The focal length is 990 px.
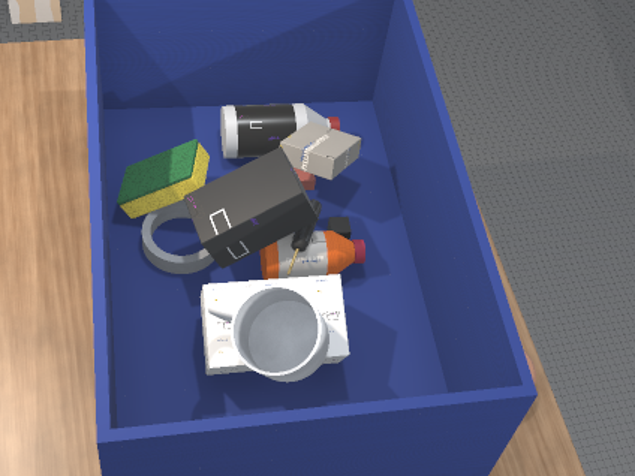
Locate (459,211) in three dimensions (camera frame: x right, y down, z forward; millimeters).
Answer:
(155, -29, 1079)

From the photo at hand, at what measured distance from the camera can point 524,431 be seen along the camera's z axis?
1146 mm

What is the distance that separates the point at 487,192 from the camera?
2466 millimetres

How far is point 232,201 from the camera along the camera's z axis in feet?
3.779

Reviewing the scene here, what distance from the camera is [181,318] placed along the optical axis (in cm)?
118.3

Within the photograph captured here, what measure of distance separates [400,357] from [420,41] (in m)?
0.383

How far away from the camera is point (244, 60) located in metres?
1.328

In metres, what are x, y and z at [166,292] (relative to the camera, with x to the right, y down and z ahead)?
(-0.180, 0.065, 1.202)

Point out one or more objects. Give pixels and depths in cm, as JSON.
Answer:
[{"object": "screwdriver", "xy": [304, 235], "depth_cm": 118.1}, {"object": "box", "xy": [321, 150], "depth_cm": 122.1}, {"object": "sponge", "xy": [163, 178], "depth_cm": 121.2}]

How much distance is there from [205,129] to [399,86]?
27.5 centimetres

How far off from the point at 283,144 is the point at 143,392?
0.343 m

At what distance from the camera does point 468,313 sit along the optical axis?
107.2cm

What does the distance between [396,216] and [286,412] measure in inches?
18.88

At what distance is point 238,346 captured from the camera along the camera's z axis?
3.331 ft

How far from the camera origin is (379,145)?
54.35 inches
